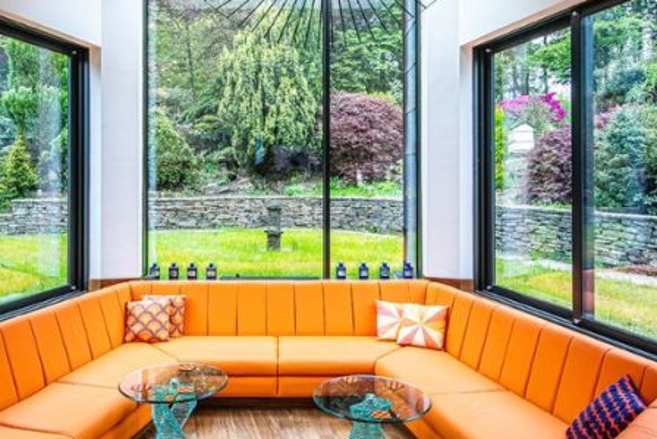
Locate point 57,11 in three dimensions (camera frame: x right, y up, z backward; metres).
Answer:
(-1.89, 1.45, -3.59)

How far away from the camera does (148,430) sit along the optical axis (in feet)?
11.3

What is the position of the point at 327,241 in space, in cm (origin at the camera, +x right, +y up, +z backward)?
(-4, -15, -463)

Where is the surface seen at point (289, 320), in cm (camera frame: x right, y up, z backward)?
(-32, -73, -424)

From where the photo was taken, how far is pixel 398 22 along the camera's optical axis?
451 centimetres

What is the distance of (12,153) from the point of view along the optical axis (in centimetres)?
353

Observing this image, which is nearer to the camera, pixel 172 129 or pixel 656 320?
pixel 656 320

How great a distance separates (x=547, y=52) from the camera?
373 cm

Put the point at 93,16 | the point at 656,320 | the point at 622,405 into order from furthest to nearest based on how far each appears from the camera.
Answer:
the point at 93,16, the point at 656,320, the point at 622,405

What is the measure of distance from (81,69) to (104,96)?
0.30 meters

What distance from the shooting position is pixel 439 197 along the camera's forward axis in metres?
4.46

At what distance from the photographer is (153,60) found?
4.30 m

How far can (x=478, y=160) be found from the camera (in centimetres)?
439

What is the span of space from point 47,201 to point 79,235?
1.38 feet

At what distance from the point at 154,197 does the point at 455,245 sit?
241cm

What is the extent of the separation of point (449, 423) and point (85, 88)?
342cm

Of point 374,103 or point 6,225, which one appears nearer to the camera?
point 6,225

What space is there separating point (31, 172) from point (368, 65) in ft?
8.85

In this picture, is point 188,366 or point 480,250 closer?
point 188,366

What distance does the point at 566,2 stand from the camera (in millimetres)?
3306

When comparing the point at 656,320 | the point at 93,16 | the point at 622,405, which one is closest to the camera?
the point at 622,405

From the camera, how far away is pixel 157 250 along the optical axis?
4.49 meters

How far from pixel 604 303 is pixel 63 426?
2.94m
